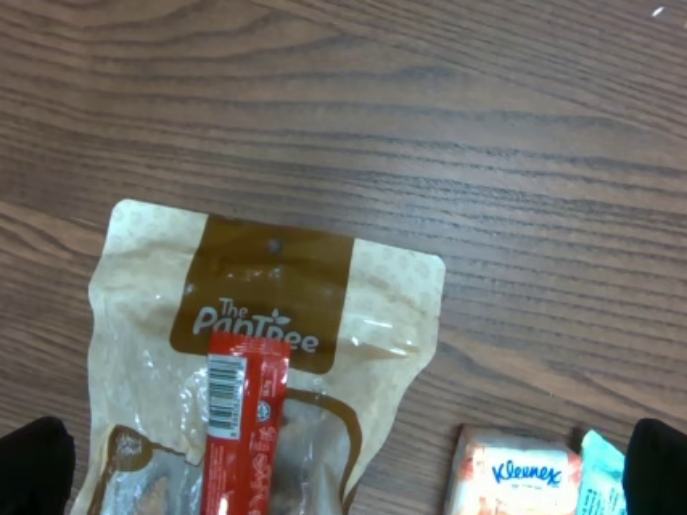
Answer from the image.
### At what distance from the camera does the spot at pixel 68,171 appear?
approx. 9.5 in

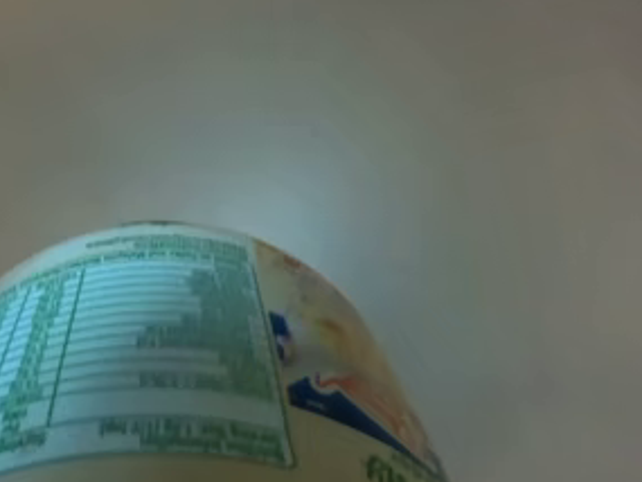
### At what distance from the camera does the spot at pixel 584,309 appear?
approx. 16.2 in

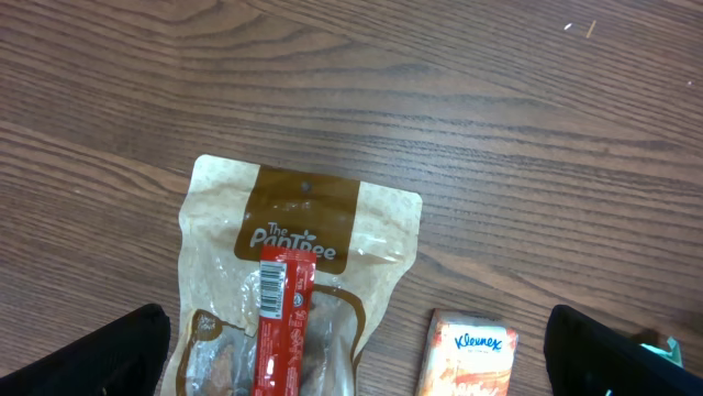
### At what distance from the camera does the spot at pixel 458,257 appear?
approx. 9.8 in

